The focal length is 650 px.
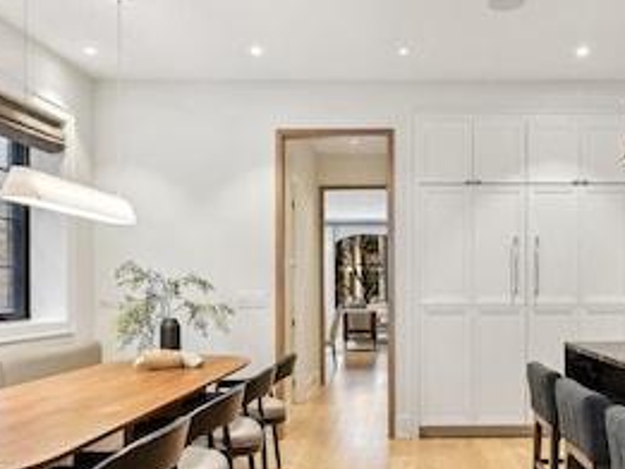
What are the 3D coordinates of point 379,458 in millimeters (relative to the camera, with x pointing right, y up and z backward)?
(486, -1578, -4405)

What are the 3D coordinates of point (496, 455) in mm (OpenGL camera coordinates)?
(1312, -1569, -4323)

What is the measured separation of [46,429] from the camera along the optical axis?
7.49 feet

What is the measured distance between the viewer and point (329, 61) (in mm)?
4887

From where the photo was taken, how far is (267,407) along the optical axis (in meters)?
3.85

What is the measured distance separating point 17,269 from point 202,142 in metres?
1.64

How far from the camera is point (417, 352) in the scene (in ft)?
16.5

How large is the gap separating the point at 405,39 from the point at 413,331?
7.09 ft

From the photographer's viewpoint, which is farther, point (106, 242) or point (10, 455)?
point (106, 242)

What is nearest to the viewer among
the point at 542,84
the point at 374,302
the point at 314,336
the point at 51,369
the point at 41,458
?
the point at 41,458

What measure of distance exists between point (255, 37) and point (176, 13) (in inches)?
21.0

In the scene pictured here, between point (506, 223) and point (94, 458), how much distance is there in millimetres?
3531

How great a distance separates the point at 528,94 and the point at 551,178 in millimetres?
696

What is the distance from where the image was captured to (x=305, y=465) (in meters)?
4.29

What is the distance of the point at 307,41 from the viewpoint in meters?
4.55

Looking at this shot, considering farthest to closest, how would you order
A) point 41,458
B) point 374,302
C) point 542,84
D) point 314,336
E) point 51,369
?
point 374,302 > point 314,336 > point 542,84 > point 51,369 > point 41,458

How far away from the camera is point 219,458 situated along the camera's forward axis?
2721 mm

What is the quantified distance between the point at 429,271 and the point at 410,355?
68 centimetres

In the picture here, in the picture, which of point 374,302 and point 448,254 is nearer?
point 448,254

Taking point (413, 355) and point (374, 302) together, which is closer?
point (413, 355)

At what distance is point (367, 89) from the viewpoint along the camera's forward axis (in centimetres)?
529

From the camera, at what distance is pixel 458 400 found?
16.2 feet

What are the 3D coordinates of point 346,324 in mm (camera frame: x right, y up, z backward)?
(716, -1772, -12501)
